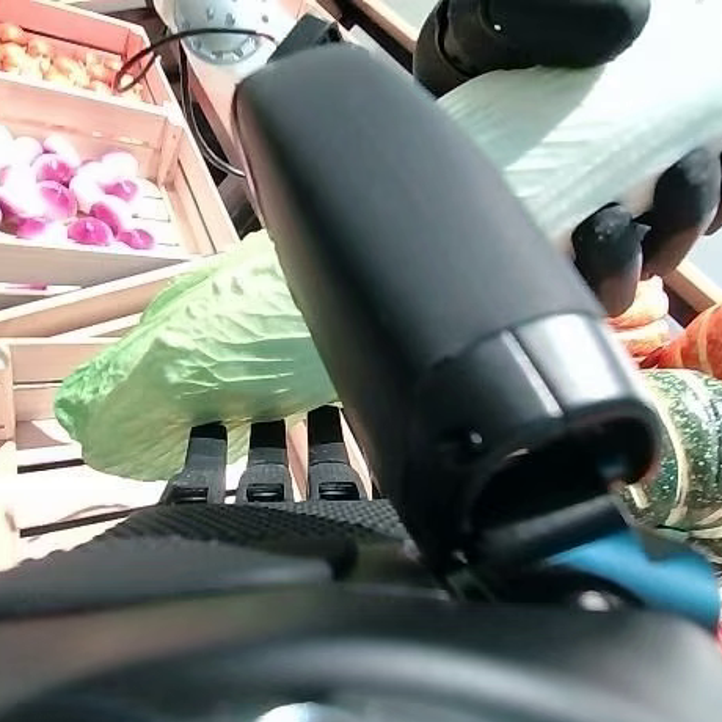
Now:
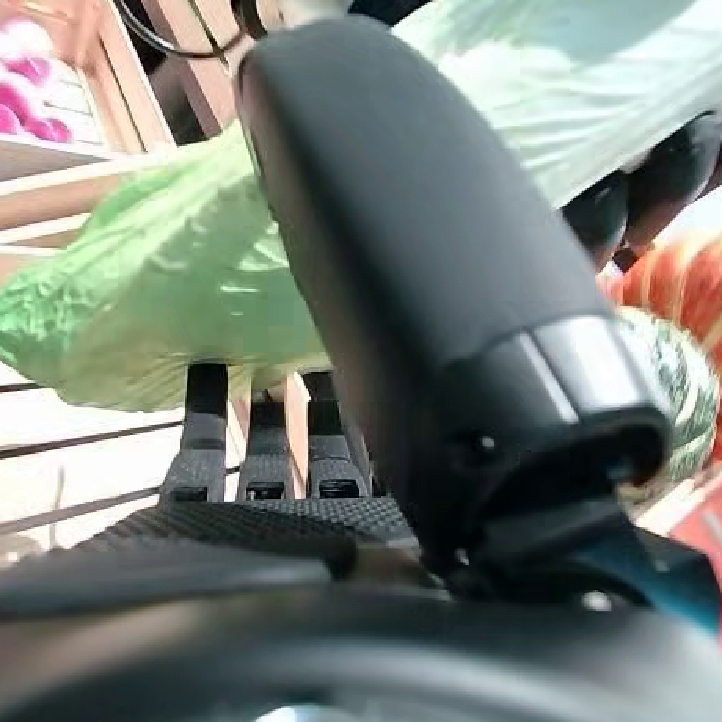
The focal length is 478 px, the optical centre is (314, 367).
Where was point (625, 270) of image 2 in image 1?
[680, 329]
